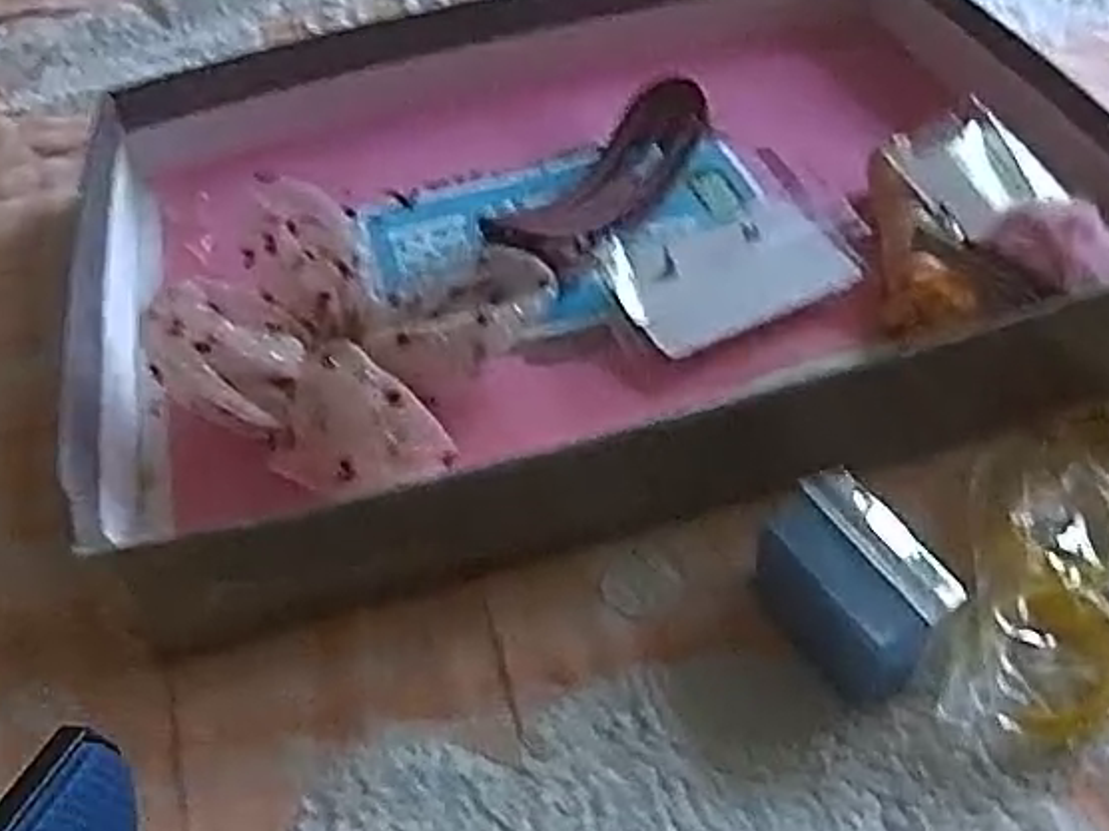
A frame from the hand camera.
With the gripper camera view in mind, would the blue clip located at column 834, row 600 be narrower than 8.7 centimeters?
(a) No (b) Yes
(b) Yes
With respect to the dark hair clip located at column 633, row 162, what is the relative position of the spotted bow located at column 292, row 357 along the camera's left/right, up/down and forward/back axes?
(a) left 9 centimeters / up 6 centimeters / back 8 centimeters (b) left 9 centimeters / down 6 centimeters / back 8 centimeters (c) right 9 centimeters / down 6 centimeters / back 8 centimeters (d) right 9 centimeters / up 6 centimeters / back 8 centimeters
(b) left 9 centimeters / down 6 centimeters / back 8 centimeters
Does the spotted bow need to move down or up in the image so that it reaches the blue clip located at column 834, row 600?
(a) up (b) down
(b) down
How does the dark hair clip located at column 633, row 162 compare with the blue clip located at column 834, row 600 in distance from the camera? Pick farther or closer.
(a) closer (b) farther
(b) farther
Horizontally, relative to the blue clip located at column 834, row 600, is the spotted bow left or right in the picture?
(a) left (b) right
(a) left
